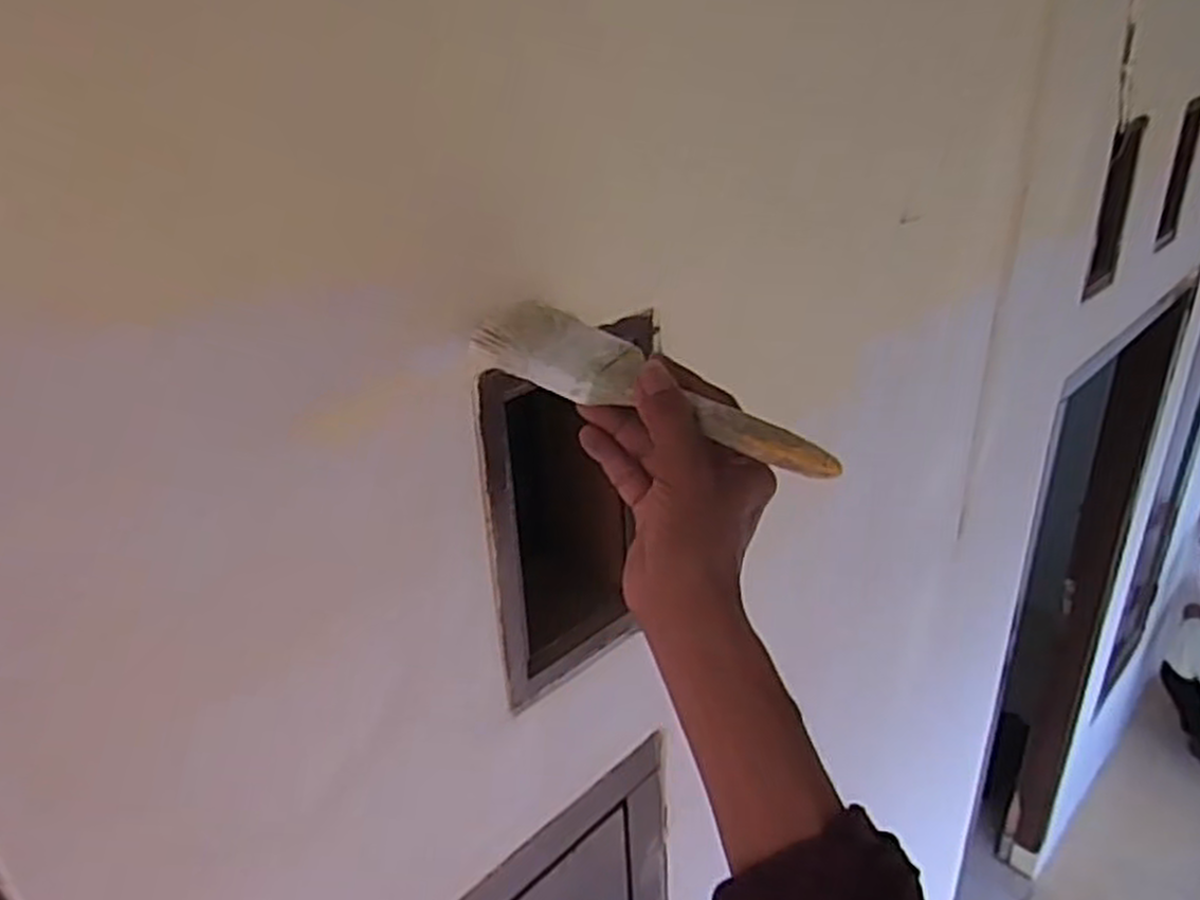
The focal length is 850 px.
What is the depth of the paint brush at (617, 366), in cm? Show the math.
Opposite edges: (487, 321), (839, 475)
True size across the view ≈ 20.3 cm
Size in the image = sqrt((839 - 487)^2 + (475 - 321)^2) = 384 px
Depth = focal length * true size / size in the image = 850 * 20.3 / 384 = 44.9 cm
